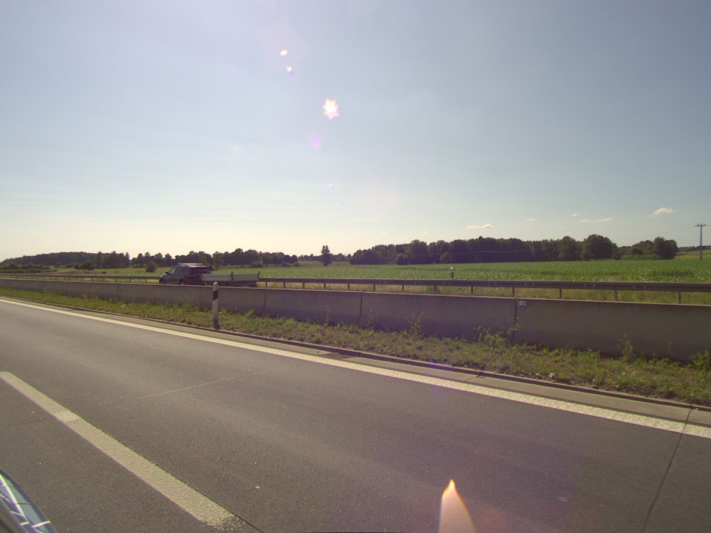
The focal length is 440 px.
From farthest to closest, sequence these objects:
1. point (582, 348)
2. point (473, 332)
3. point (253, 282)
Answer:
point (253, 282), point (473, 332), point (582, 348)

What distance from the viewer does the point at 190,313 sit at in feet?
45.6

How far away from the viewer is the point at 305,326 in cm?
1028

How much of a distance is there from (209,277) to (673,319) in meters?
23.0

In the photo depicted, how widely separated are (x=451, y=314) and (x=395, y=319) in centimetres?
130

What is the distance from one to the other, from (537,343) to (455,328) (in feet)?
5.07

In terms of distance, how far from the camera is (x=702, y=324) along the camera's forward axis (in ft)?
19.2

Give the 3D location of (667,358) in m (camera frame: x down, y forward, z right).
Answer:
(1.19, 5.90, 4.16)

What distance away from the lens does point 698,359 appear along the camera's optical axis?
5.68 metres

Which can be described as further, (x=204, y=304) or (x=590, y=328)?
(x=204, y=304)

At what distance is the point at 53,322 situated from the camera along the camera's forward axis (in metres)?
13.2

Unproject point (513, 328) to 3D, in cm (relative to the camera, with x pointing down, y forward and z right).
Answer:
(102, 745, 265)

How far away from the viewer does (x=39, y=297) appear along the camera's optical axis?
24875 mm

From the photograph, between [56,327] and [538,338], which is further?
[56,327]

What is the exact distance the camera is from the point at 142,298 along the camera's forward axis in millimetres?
17381

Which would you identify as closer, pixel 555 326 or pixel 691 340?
pixel 691 340

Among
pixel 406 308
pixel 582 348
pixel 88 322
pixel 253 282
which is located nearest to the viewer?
pixel 582 348

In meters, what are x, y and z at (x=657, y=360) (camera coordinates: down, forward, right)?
(1.23, 5.94, 4.05)

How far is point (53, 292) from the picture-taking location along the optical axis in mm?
25589

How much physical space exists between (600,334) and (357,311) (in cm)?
487

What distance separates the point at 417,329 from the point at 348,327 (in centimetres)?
179

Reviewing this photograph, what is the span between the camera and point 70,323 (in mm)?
13028

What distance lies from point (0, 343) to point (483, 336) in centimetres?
991
